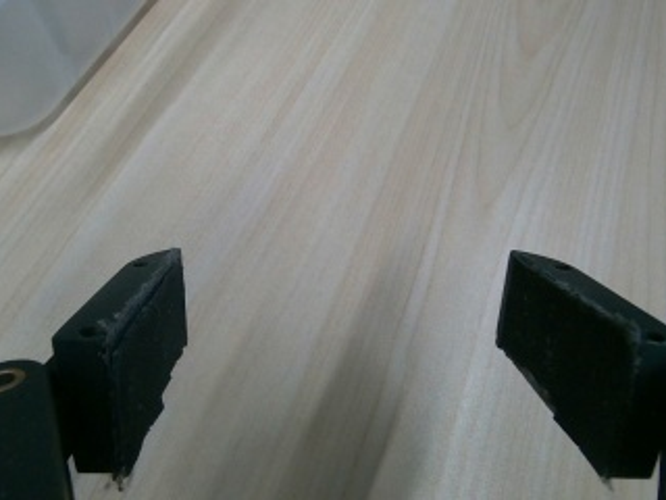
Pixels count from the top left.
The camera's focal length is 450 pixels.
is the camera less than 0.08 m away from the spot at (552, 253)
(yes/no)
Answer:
no
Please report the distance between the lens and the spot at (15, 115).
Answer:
0.133 m
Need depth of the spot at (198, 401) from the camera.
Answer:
0.124 m
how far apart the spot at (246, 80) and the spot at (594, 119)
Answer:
0.141 m
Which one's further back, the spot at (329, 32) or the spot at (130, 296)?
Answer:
the spot at (329, 32)
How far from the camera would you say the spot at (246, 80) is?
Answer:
0.172 m
